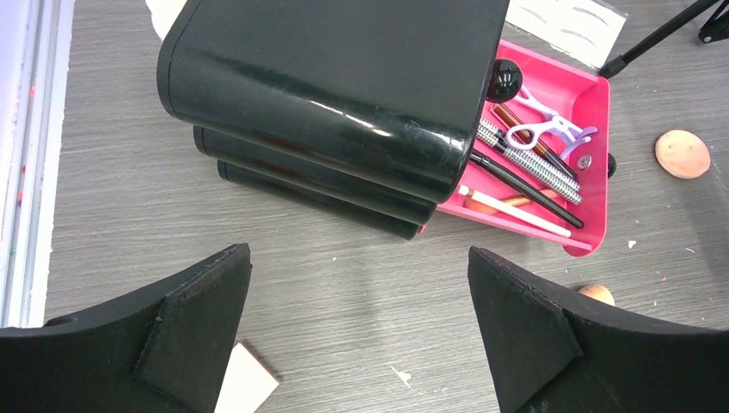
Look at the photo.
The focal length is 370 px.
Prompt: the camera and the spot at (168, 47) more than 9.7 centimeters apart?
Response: yes

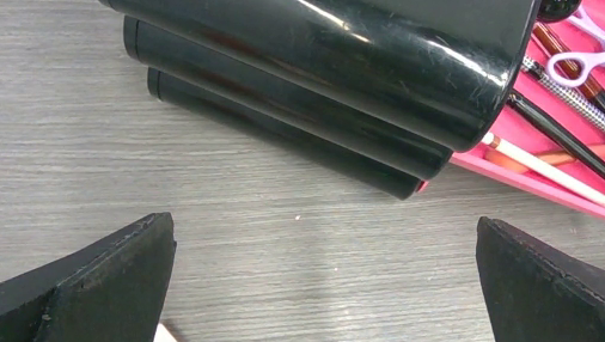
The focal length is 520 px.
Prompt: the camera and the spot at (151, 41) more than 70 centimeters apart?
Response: no

